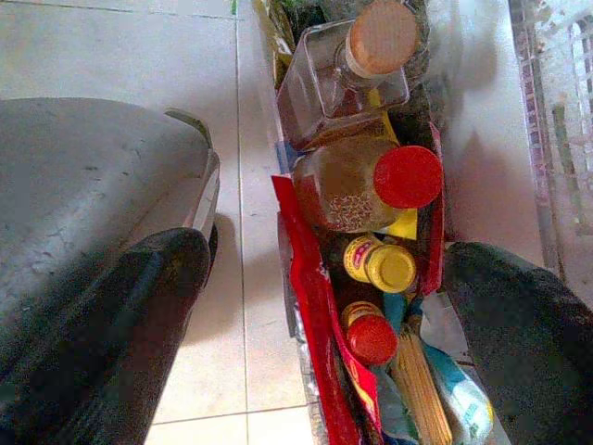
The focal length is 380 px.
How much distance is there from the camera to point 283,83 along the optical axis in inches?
12.24

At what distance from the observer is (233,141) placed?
618 millimetres

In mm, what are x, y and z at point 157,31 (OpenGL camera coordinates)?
(-220, 293, -589)

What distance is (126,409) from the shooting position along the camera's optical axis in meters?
0.062

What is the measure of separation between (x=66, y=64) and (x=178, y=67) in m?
0.163

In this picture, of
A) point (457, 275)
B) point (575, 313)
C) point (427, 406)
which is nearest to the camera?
point (575, 313)

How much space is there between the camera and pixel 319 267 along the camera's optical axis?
0.297 meters

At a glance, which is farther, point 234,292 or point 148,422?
point 234,292

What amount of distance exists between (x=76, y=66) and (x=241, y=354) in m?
0.529

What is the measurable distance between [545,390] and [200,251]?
77mm

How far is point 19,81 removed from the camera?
21.76 inches

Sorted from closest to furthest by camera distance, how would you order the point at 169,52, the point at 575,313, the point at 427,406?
the point at 575,313 < the point at 427,406 < the point at 169,52

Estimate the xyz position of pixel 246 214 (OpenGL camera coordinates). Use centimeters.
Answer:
(-8.5, 0.6, -63.8)

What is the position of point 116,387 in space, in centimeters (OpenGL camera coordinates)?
(-2.8, -2.7, -5.9)

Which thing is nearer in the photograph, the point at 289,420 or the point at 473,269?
the point at 473,269

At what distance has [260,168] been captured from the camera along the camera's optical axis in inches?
25.19

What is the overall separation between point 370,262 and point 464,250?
0.174m

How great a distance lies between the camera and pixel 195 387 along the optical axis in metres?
0.630

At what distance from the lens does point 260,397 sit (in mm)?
655

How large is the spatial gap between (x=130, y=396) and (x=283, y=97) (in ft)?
0.930

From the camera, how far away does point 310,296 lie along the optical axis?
0.950ft

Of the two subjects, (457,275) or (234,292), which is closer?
(457,275)
